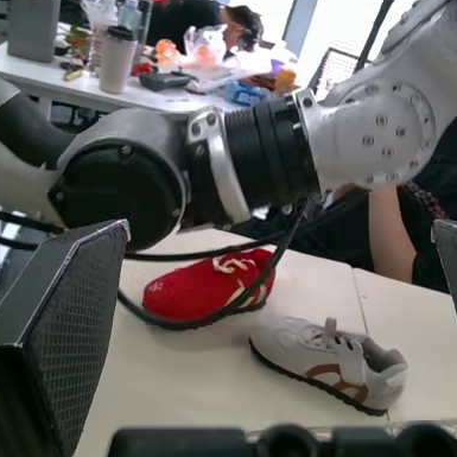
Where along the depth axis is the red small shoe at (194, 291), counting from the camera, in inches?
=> 19.7
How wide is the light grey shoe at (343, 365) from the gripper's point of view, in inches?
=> 2.4
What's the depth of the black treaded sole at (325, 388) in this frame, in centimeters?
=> 46.9
